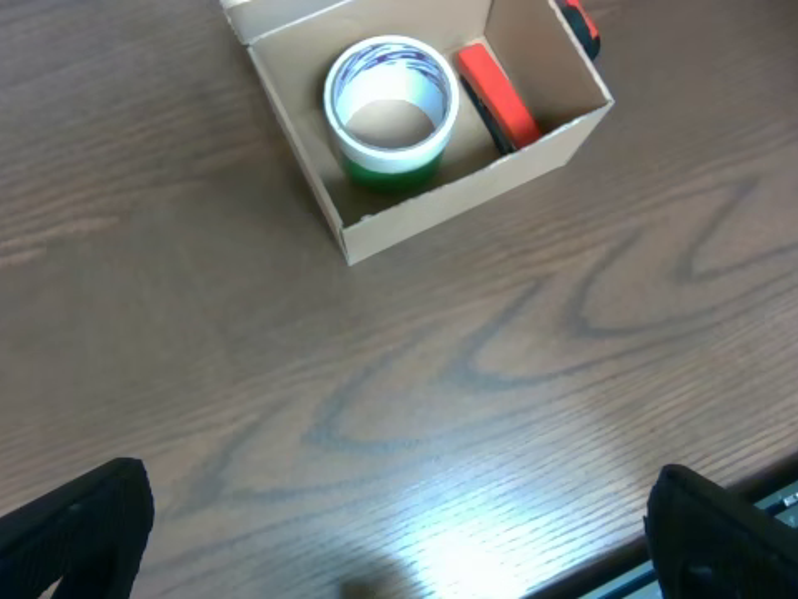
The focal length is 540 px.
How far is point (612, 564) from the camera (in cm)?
38.4
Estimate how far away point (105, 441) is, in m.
0.392
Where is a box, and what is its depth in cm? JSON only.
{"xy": [295, 32], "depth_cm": 34.7}
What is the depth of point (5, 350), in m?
0.401
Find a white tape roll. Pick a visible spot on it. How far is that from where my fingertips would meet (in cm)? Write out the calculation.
Where the fingertips would meet: at (390, 491), depth ~ 9.5 cm
White tape roll: at (389, 67), depth ~ 38.8 cm
Forward = object depth - fingertip depth = 38.8 - 9.5 = 29.3 cm
Right of the fingertips ~ -0.4 cm
Down from the fingertips ~ -20.1 cm
Straight-line distance = sqrt(forward**2 + right**2 + down**2) = sqrt(29.3**2 + (-0.4)**2 + (-20.1)**2) = 35.5 cm
